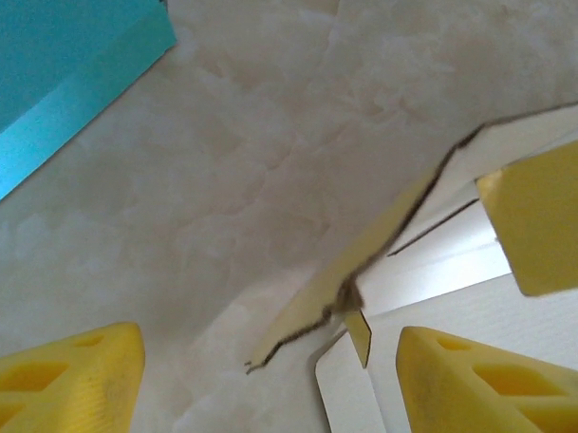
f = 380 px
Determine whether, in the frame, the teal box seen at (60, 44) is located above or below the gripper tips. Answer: above
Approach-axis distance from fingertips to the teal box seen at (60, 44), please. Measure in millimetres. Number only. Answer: 120
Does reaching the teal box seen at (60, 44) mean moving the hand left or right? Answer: left
